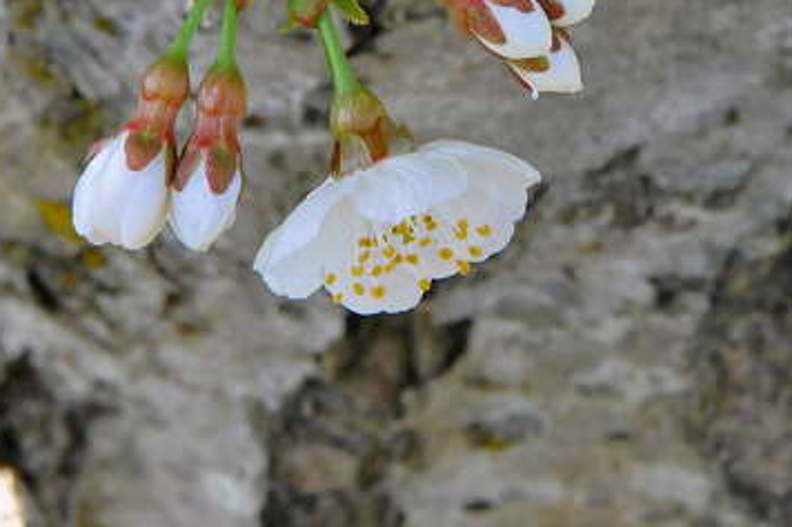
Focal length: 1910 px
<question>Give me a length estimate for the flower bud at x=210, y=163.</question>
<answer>1.7 cm</answer>
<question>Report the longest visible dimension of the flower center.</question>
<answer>1.8 cm</answer>
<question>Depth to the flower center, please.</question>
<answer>19.9 cm</answer>
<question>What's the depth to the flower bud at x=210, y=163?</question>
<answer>17.8 cm</answer>
